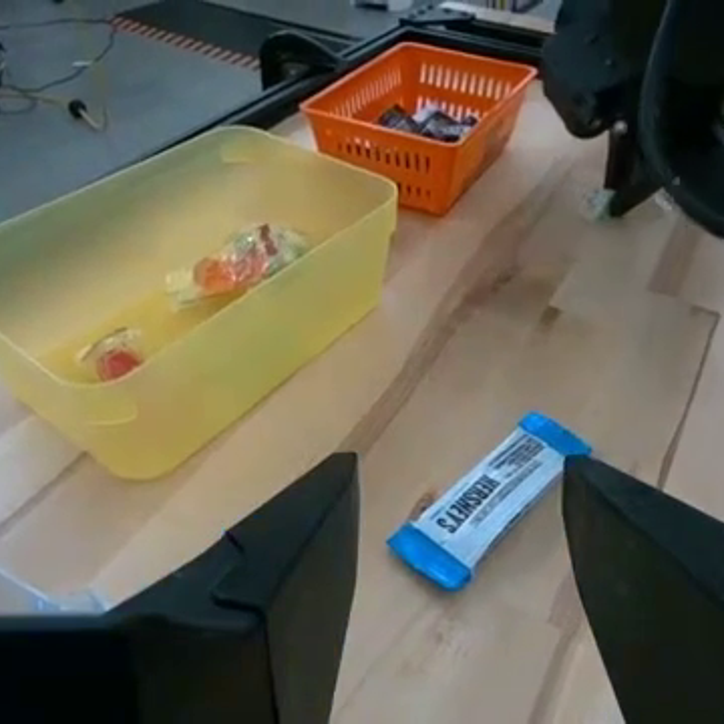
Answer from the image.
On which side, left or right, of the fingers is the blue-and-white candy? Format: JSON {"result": "right"}
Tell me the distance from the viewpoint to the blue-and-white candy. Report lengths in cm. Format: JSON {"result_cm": 25.6}
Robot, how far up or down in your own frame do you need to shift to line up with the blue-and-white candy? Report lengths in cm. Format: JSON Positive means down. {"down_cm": 8.1}
